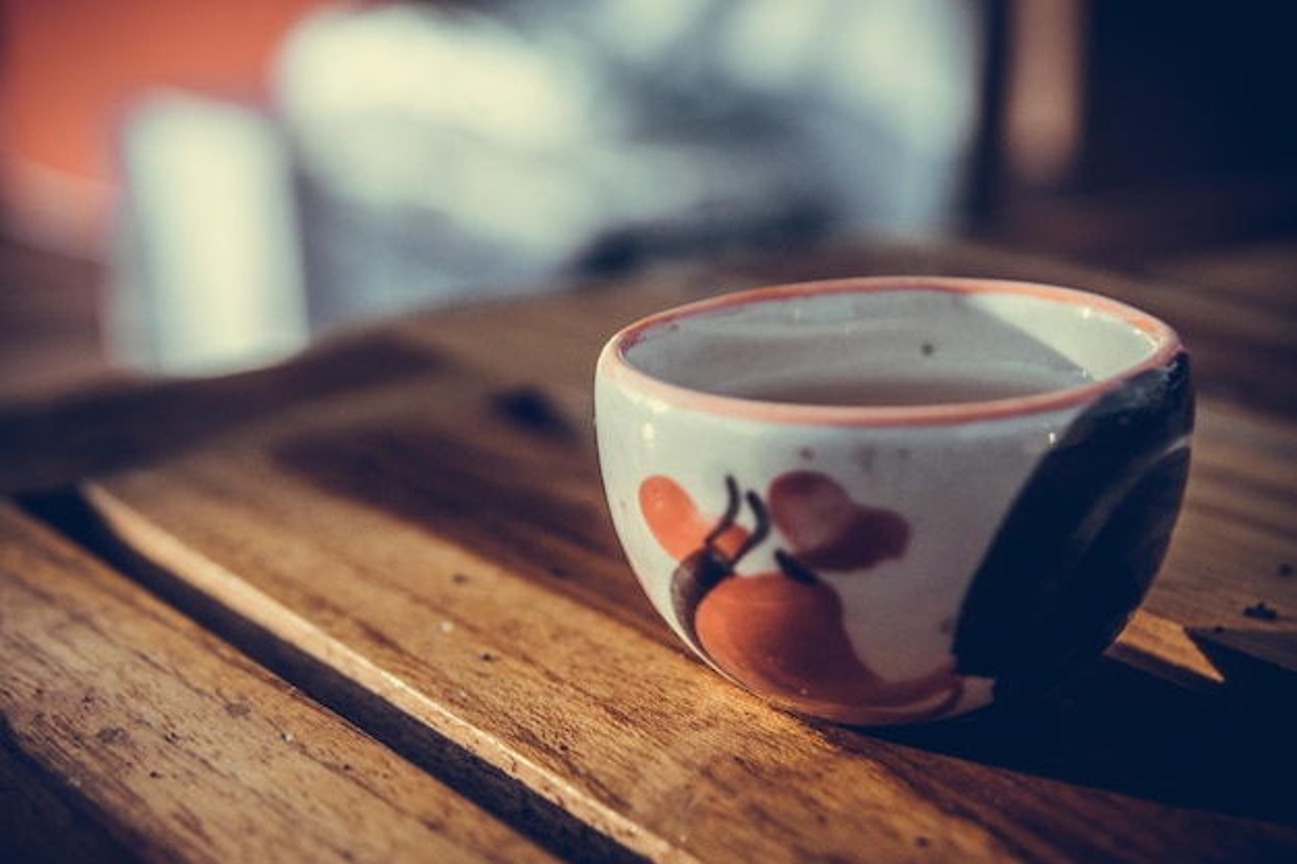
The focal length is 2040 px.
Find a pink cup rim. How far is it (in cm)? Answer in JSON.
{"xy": [883, 413], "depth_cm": 27.7}
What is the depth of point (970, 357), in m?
0.343
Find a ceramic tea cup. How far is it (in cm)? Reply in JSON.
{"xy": [894, 483], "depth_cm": 27.7}
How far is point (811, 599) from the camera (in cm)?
28.7
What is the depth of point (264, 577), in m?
0.381
